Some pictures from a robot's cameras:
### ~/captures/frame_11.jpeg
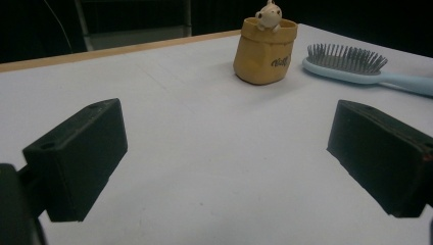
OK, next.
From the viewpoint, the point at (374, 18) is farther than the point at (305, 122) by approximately 84.6 centimeters.
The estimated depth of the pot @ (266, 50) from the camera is 28.8 centimeters.
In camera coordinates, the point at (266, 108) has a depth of 26.9 centimeters.
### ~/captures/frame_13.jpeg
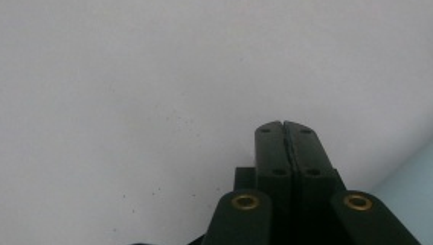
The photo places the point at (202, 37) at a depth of 14.6 centimeters.
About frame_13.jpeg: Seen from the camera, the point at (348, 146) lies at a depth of 11.7 centimeters.
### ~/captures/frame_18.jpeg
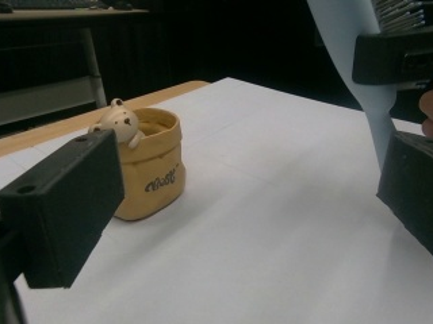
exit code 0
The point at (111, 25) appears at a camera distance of 119.0 centimeters.
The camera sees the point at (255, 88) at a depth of 59.4 centimeters.
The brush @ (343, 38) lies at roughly 14.5 centimeters from the camera.
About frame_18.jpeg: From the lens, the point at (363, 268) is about 21.9 centimeters away.
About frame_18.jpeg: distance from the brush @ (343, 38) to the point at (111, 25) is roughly 124.6 centimeters
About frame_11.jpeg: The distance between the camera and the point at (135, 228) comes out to 14.1 centimeters.
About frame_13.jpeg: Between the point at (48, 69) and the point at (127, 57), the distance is 3.0 centimeters.
